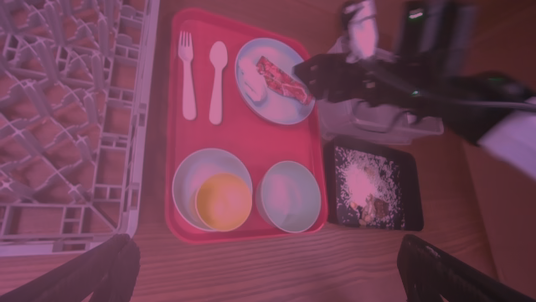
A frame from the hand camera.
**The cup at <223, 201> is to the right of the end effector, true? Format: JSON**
{"result": false}

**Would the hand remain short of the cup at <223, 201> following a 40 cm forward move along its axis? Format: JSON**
{"result": false}

